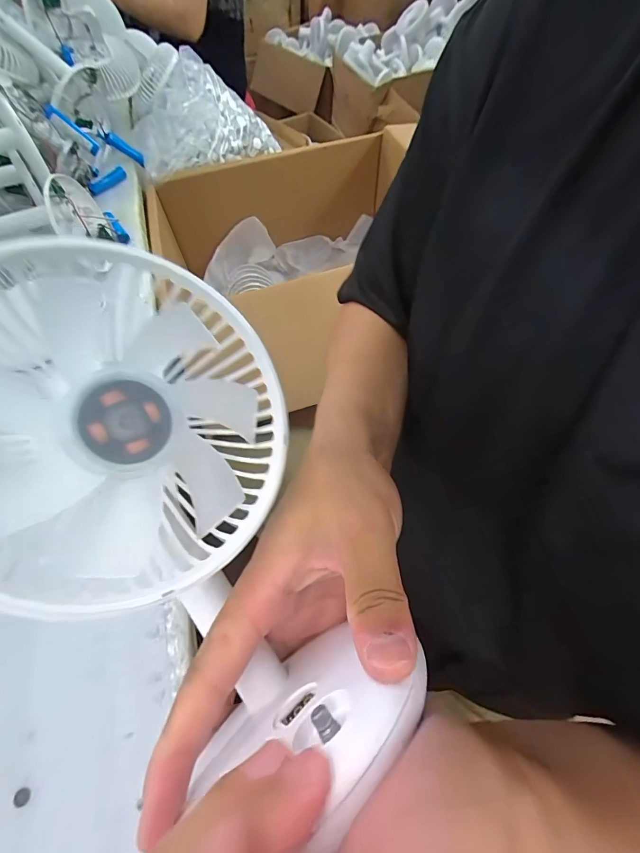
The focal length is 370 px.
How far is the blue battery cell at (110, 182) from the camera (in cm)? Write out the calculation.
Endpoints: (89, 190), (126, 171)
Physical size ≈ 6.8 cm
Size in pixels = √((126 - 89)² + (190 - 171)²) = 42 px
Depth = focal length · physical size / size in pixels = 370 · 6.8 / 42 = 59.9 cm
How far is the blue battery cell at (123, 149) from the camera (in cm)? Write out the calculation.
Endpoints: (103, 134), (144, 162)
Physical size ≈ 8.8 cm
Size in pixels = √((144 - 103)² + (162 - 134)²) = 50 px
Depth = focal length · physical size / size in pixels = 370 · 8.8 / 50 = 65.1 cm
